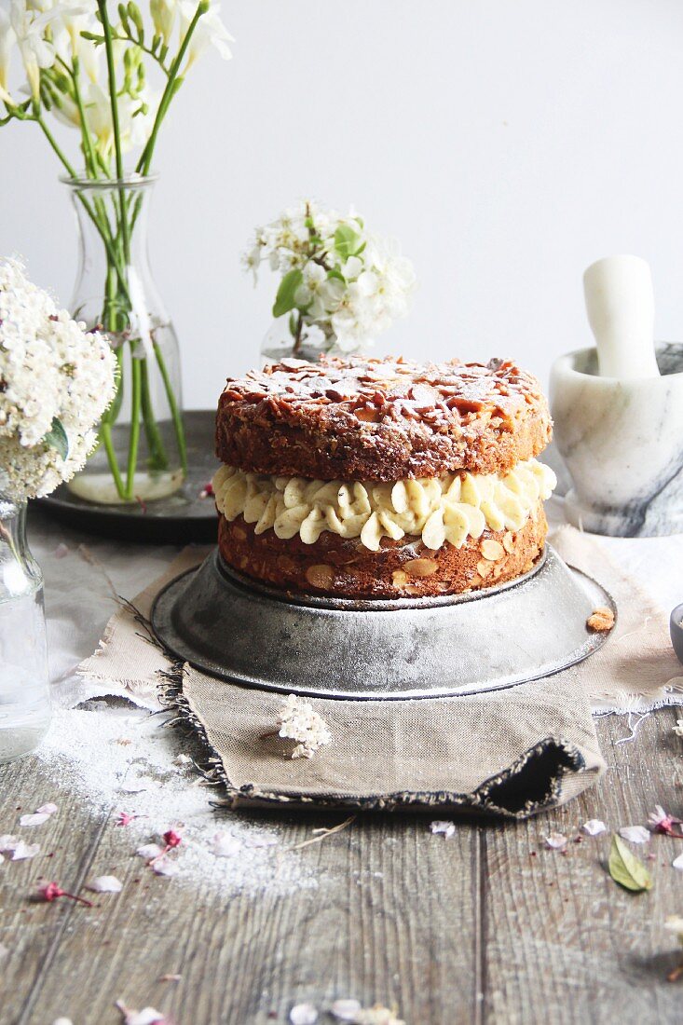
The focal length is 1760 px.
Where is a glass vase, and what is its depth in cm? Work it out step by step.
Pixel: (133, 342)
Opposite edges: (112, 183), (143, 499)
Apparent span = sqrt((143 - 112)^2 + (499 - 183)^2) = 318 px
Actual span ≈ 22.9 cm
Distance = focal length * actual span / apparent span = 1760 * 22.9 / 318 = 126.7 cm
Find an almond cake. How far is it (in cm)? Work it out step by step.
Pixel: (383, 475)
Opposite edges: (213, 479), (552, 472)
Apparent span = sqrt((552 - 213)^2 + (479 - 472)^2) = 339 px
Actual span ≈ 19.7 cm
Distance = focal length * actual span / apparent span = 1760 * 19.7 / 339 = 102.3 cm
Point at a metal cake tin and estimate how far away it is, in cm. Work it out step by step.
Pixel: (381, 635)
Opposite edges: (156, 632), (607, 635)
Apparent span = sqrt((607 - 156)^2 + (635 - 632)^2) = 451 px
Actual span ≈ 26.4 cm
Distance = focal length * actual span / apparent span = 1760 * 26.4 / 451 = 103.0 cm
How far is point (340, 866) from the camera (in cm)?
88.6
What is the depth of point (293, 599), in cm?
104.1
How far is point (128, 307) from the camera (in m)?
1.25
